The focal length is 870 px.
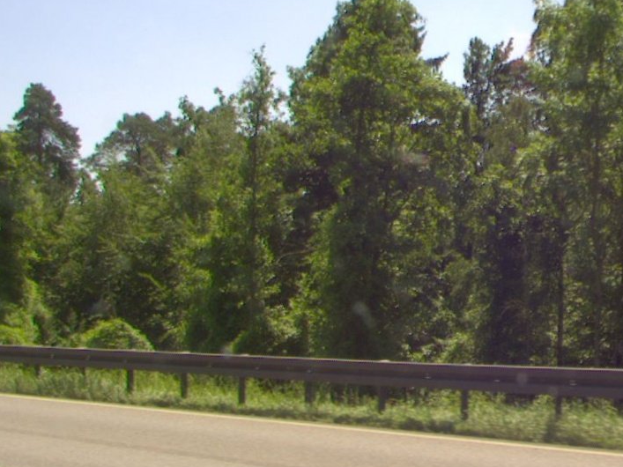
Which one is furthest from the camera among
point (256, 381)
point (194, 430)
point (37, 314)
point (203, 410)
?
point (37, 314)

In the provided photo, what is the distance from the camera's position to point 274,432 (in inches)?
408

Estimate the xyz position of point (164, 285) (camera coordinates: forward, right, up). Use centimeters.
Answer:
(4049, -627, -229)

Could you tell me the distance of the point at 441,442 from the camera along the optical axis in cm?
920

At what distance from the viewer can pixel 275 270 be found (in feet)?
106

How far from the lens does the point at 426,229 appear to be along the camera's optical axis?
29.3 metres

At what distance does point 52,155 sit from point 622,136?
60424 mm

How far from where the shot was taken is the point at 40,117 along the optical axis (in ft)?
250

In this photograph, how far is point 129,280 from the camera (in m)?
44.7

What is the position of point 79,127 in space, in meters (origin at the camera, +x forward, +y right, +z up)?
(75.64, -17.95, 8.03)

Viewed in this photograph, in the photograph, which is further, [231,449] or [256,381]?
[256,381]

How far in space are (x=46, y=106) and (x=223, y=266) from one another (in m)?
48.7

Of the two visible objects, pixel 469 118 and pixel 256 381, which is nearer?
pixel 256 381

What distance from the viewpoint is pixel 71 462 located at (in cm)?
869

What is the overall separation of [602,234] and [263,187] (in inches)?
451

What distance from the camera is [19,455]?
9270 mm

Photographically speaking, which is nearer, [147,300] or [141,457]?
[141,457]

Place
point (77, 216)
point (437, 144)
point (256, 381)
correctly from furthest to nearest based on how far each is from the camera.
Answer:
point (77, 216), point (437, 144), point (256, 381)

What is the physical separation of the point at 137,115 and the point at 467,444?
72.9 metres

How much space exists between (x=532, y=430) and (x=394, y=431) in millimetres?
1641

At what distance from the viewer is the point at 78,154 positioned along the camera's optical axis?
7658 cm

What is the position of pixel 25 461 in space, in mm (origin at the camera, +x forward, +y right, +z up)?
(8937, -2671, -2117)

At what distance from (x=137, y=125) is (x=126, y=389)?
212 ft
